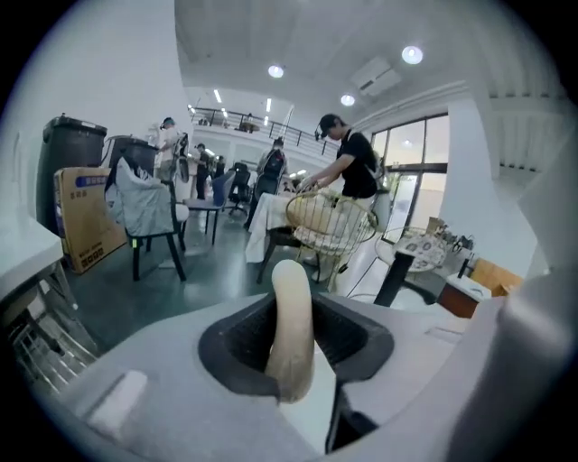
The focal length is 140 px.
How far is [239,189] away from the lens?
109.72 inches

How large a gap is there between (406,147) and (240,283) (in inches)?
231.19

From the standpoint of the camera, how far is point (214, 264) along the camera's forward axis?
1.069 m

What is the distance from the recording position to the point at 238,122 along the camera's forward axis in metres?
4.635

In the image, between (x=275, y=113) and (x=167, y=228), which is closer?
(x=167, y=228)

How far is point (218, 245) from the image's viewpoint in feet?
4.613

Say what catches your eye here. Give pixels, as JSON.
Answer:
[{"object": "gold wire chair", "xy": [330, 222]}]

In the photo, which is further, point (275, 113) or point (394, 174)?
point (275, 113)

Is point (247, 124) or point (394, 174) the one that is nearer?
point (394, 174)

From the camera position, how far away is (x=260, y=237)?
34.09 inches

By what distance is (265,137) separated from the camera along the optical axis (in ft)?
16.029

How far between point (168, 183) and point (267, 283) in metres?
1.164

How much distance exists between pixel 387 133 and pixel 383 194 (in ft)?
18.493

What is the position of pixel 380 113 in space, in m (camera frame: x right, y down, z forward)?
(3.231, -4.154, 3.499)

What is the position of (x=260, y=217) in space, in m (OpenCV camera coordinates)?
(-0.192, -0.069, 0.841)

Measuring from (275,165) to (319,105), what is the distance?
5.400 m

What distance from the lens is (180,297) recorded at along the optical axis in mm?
639

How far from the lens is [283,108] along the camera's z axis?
4.862m
